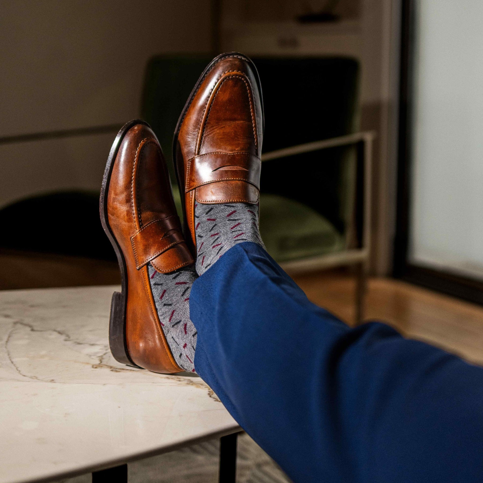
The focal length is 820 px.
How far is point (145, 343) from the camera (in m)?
0.848
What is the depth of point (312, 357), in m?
0.649
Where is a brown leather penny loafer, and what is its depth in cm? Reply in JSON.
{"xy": [140, 244], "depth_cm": 88.4}
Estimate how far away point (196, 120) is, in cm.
98.3
